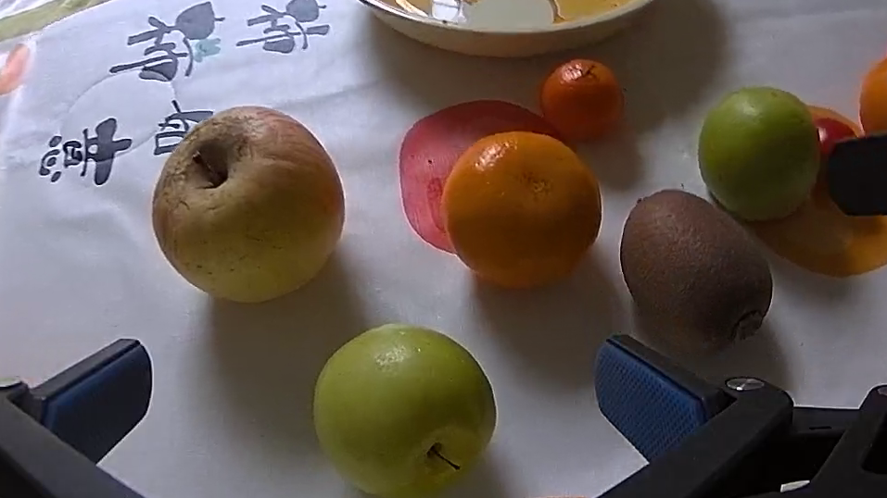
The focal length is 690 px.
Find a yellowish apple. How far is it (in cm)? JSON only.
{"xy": [247, 205], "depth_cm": 23.2}
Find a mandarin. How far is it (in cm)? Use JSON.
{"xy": [581, 100], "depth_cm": 28.5}
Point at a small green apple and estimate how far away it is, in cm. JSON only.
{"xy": [403, 413], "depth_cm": 19.0}
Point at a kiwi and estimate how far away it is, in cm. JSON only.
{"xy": [697, 269], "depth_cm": 21.5}
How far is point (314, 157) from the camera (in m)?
0.246
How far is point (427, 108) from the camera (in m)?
0.329
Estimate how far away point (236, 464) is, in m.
0.230
